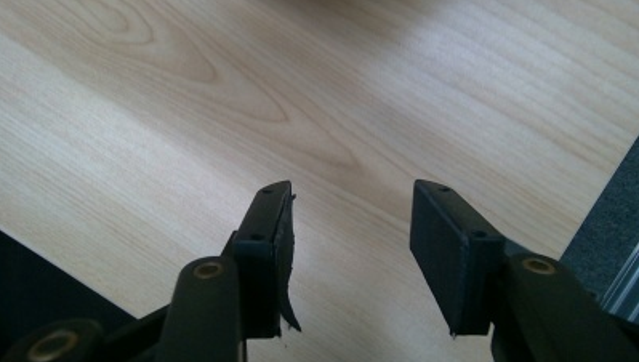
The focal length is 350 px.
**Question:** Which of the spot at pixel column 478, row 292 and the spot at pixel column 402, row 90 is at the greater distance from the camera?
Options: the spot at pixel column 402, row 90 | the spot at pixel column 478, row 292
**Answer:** the spot at pixel column 402, row 90

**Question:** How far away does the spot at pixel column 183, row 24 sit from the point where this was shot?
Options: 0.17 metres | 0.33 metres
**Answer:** 0.17 metres

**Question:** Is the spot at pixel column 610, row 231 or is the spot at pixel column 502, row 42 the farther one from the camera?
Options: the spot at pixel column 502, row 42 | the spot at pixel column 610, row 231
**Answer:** the spot at pixel column 610, row 231

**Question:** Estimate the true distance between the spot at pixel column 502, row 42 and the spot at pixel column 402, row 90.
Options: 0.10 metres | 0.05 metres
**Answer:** 0.05 metres

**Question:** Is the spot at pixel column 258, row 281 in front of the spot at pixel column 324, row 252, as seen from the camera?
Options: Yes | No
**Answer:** Yes

